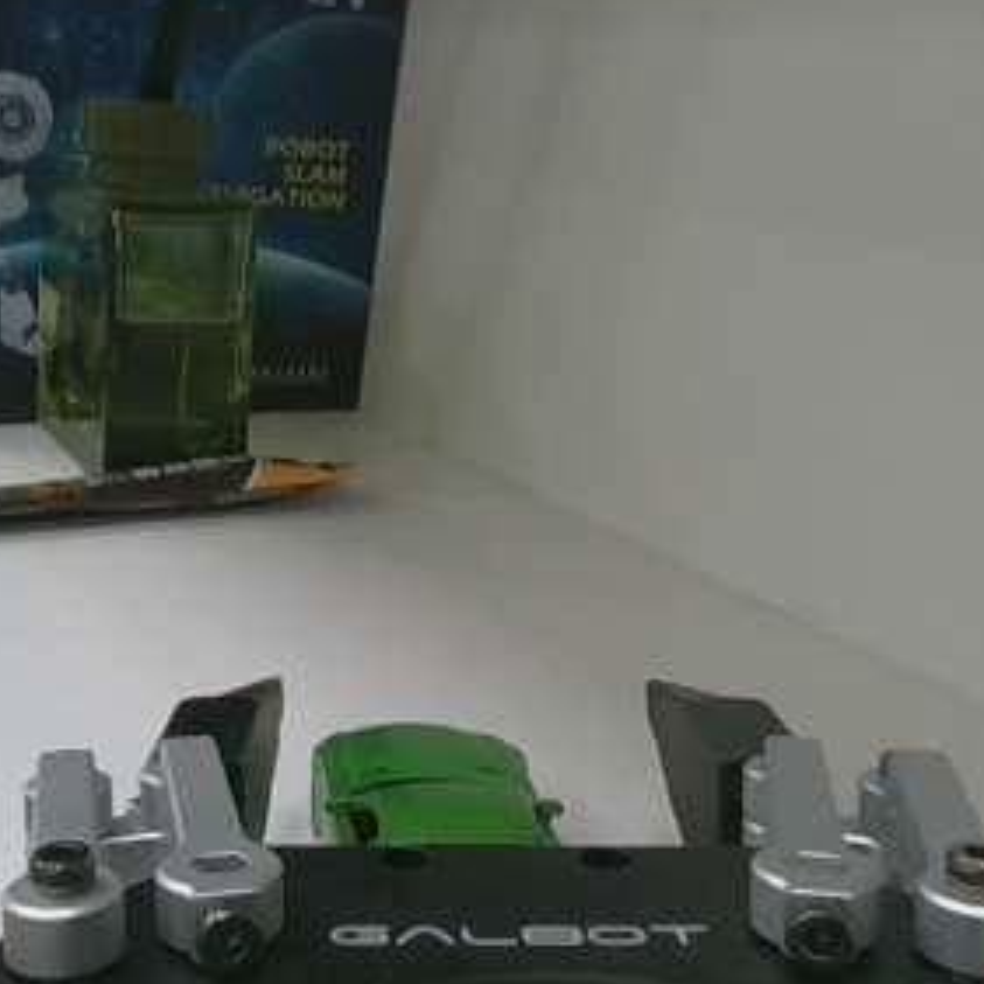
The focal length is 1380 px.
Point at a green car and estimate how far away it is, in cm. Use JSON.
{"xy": [428, 782], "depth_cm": 22.6}
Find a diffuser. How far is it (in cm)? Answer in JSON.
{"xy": [145, 313], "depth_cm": 41.0}
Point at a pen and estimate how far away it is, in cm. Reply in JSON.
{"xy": [78, 495], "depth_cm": 39.2}
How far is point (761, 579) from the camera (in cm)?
36.8
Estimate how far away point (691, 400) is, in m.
0.387
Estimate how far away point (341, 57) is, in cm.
50.0
